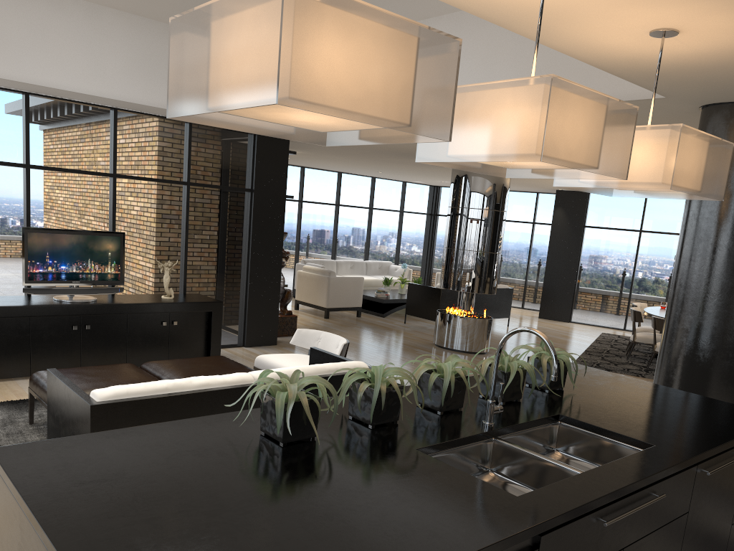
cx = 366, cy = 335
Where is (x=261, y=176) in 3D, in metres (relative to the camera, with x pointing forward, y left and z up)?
(8.01, 1.34, 2.02)

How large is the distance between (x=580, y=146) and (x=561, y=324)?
11.6 metres

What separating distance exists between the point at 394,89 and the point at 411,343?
822 cm

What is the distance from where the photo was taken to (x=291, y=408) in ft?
6.66

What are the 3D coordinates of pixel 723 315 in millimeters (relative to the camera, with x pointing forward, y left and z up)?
(4126, -2325, 136)

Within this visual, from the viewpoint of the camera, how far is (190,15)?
1572 mm

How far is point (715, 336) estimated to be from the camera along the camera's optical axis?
4.16 meters

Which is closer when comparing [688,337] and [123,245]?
[688,337]

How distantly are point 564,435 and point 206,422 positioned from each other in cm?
151

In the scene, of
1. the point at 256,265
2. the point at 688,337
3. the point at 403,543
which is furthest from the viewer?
the point at 256,265

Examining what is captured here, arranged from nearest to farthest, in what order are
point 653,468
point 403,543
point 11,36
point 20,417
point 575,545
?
1. point 403,543
2. point 575,545
3. point 653,468
4. point 20,417
5. point 11,36

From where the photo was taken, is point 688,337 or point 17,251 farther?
point 17,251

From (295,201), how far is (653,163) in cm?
1117

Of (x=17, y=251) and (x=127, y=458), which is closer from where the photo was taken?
(x=127, y=458)

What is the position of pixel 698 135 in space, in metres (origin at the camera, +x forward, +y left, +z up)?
(2.58, -1.35, 0.82)

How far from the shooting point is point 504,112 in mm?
2022

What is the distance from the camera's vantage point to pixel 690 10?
249cm

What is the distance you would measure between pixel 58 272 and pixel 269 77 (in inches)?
227

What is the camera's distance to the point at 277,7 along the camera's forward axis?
1.29m

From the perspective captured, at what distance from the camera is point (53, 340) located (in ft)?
20.3

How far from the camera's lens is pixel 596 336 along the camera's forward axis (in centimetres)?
1191

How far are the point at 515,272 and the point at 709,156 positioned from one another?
12.7 metres

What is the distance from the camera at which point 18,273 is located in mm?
6524
